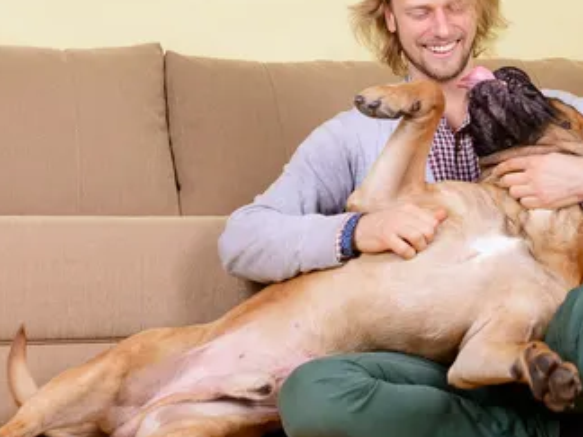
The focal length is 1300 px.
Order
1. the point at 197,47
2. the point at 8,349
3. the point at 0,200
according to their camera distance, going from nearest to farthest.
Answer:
1. the point at 8,349
2. the point at 0,200
3. the point at 197,47

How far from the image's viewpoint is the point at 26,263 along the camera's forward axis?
2.56m

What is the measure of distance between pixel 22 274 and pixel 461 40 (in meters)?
0.96

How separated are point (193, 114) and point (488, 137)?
1270mm

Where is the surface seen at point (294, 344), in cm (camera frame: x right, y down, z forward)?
(0, 21, 217)

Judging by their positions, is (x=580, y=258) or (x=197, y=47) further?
(x=197, y=47)

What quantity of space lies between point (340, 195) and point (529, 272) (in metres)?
0.50

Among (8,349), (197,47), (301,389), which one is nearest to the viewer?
(301,389)

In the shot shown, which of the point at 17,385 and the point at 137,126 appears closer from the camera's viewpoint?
the point at 17,385

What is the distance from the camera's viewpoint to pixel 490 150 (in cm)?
224

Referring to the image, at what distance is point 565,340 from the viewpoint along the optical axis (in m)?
1.88

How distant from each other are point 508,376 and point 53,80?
5.81 feet

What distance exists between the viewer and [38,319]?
2547 millimetres

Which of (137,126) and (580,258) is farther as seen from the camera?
(137,126)

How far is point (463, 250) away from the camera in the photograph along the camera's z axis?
2101mm

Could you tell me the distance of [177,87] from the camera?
11.1 feet

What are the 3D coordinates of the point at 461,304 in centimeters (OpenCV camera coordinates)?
(27, 14, 208)

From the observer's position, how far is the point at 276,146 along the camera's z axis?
130 inches

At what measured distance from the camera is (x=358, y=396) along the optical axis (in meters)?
1.99

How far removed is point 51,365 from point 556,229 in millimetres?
1030

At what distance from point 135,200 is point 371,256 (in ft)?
3.77

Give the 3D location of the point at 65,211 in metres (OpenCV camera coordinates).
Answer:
(-0.54, -0.02, 3.10)

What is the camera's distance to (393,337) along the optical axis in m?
2.15
